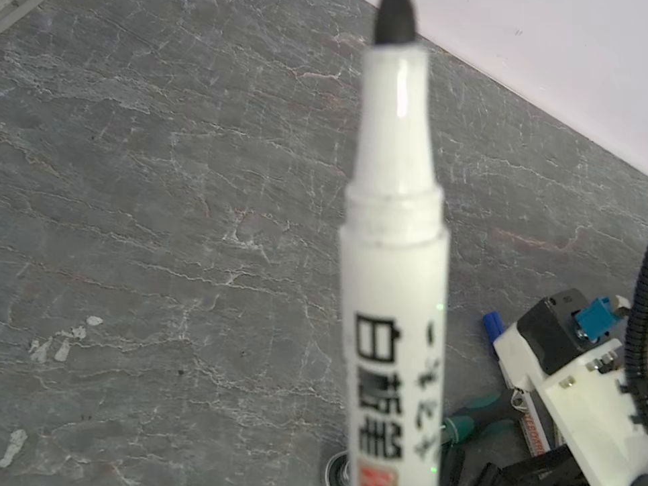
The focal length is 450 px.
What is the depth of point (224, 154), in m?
0.345
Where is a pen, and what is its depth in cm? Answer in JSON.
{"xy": [396, 293], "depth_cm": 5.4}
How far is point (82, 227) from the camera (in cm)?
28.5
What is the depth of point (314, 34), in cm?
44.0
